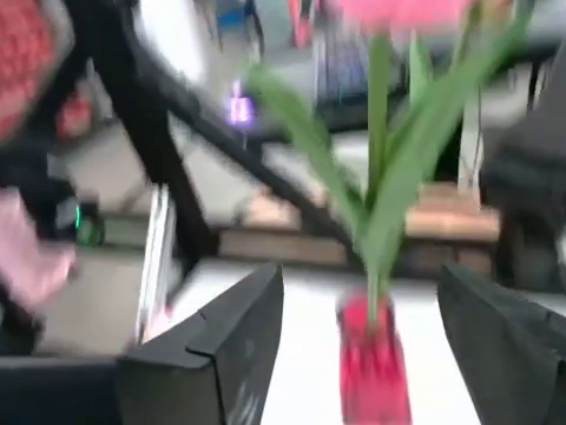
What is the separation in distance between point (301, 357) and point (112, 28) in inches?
12.76

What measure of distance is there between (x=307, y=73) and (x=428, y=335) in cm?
60.7

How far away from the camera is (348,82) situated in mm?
645

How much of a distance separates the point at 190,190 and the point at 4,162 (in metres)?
0.249

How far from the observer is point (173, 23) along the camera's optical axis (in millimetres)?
3951

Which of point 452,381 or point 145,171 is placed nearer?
point 452,381

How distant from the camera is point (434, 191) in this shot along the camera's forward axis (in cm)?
49.4

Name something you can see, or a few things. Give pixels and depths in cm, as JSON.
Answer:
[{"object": "red vase", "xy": [364, 346], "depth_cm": 24.3}]

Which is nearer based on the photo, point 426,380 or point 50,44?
point 426,380

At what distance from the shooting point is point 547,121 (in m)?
0.286

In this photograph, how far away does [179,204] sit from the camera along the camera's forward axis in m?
0.429

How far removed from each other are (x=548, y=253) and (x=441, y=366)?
0.137m

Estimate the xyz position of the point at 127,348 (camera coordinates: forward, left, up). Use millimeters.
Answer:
(415, 160, -142)

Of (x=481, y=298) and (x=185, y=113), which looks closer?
(x=481, y=298)

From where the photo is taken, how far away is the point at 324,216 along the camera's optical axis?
14.71 inches

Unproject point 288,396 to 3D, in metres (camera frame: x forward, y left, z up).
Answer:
(0.324, -0.005, -0.156)

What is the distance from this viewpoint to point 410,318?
352mm

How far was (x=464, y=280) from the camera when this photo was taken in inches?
3.35
